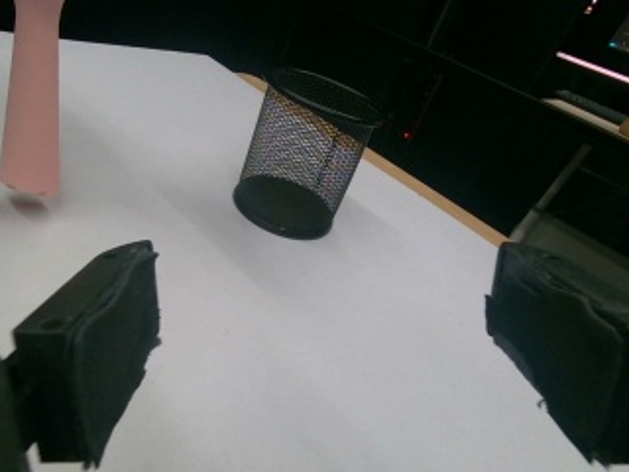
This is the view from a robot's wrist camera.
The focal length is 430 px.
<question>Tell me the distance from the viewpoint to the spot at pixel (x=54, y=221).</question>
<answer>23.8 centimeters</answer>
<question>For this image, determine the depth of the cup at (x=303, y=152).</question>
<answer>28.1 centimeters</answer>
<question>How far off is the pink handle at (x=32, y=97) from whoever took this picture?</question>
<answer>20.1 centimeters</answer>
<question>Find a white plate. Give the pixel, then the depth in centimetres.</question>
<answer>This photo doesn't show any white plate.</answer>
<question>How far back is the spot at pixel (x=173, y=95) relative to the spot at pixel (x=246, y=382), as seen by the camera?</question>
<answer>26.6 centimeters</answer>
